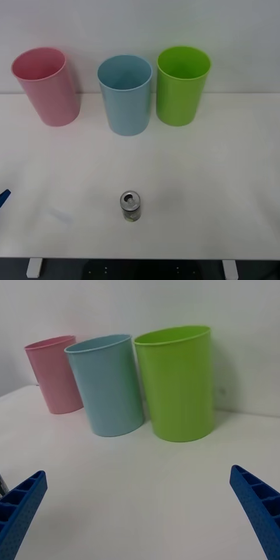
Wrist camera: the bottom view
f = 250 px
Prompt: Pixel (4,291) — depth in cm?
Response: 96.1

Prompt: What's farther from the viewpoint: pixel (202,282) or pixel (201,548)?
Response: pixel (202,282)

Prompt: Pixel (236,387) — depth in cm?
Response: 58.3

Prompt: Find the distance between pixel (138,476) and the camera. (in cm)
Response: 47.6

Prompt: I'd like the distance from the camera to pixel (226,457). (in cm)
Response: 48.0

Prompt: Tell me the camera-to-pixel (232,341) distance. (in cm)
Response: 53.5

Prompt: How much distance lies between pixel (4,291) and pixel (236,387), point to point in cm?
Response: 96.9

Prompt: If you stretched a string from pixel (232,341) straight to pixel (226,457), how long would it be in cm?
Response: 25.3

